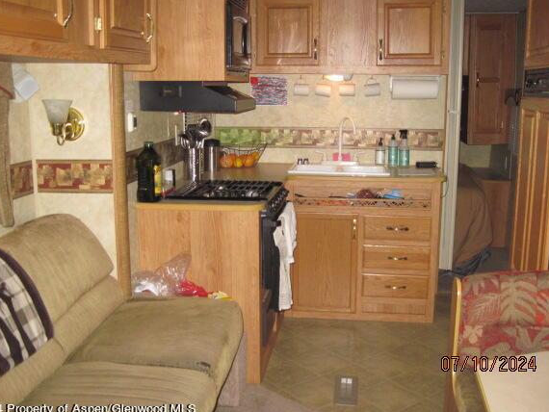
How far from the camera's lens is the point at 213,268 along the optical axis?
10.6ft

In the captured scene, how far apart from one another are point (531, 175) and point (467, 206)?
225 centimetres

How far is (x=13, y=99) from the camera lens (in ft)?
8.89

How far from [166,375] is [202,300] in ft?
2.45

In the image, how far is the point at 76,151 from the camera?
2.95 metres

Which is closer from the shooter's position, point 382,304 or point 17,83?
point 17,83

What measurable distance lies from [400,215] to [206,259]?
4.64 feet

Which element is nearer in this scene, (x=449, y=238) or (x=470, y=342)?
(x=470, y=342)

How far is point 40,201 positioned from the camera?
9.74 feet

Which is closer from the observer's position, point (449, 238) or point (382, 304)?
point (382, 304)

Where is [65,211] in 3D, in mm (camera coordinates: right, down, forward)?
(-969, 25, 2978)

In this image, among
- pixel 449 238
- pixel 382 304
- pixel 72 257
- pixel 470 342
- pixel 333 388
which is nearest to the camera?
pixel 470 342

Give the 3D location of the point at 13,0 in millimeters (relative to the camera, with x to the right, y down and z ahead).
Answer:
(-723, -570, 1770)

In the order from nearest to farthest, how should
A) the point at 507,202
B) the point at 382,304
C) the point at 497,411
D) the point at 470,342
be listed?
the point at 497,411, the point at 470,342, the point at 382,304, the point at 507,202

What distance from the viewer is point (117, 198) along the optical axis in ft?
9.79

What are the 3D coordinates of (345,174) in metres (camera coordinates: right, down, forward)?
(0.45, -0.20, 4.10)

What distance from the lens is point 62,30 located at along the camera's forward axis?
2.08 m

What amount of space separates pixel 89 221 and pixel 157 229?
0.37 meters

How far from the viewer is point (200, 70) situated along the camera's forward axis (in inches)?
130

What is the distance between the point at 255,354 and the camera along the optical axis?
10.7 feet

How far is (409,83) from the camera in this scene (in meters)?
4.47

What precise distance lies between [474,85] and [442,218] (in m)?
2.05

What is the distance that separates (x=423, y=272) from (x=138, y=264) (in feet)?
5.98
